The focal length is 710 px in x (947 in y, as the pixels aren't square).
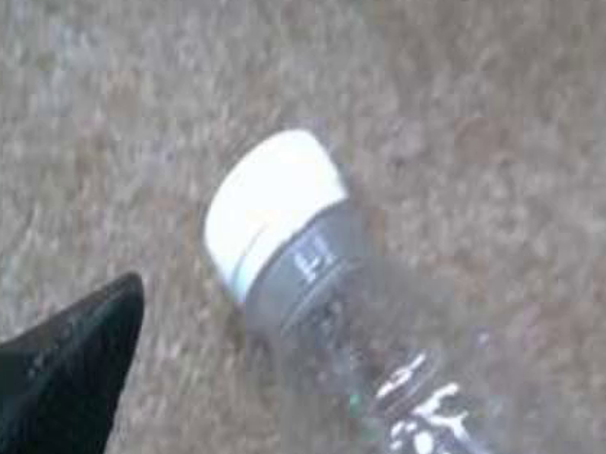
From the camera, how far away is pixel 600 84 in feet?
0.78

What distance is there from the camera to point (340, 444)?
15.9 centimetres

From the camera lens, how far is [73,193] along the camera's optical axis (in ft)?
0.64

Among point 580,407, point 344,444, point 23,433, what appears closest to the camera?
point 23,433

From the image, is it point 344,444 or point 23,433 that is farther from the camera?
point 344,444

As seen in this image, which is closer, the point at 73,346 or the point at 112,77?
the point at 73,346

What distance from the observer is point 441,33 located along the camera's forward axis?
23.4 cm

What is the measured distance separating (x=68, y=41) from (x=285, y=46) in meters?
0.06

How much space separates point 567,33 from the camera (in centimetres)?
24.4

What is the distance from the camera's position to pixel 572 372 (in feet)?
0.64

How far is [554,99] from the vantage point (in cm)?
23.3

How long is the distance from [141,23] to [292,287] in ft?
0.29

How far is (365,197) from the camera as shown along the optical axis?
208 mm

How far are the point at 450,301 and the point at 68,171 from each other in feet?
0.35

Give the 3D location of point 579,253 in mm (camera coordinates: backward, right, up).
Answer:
(-212, 86, -6)

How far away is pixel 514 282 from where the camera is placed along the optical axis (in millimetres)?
204

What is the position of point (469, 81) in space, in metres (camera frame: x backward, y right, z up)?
(-0.229, 0.055, 0.036)

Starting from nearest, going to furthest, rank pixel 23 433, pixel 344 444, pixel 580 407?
pixel 23 433 < pixel 344 444 < pixel 580 407

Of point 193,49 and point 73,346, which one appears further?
point 193,49

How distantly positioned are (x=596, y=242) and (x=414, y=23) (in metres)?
0.08

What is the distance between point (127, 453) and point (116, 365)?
0.220 feet

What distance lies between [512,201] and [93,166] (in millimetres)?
122

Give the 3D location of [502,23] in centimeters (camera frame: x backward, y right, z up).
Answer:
(-24.1, 6.9, 5.3)
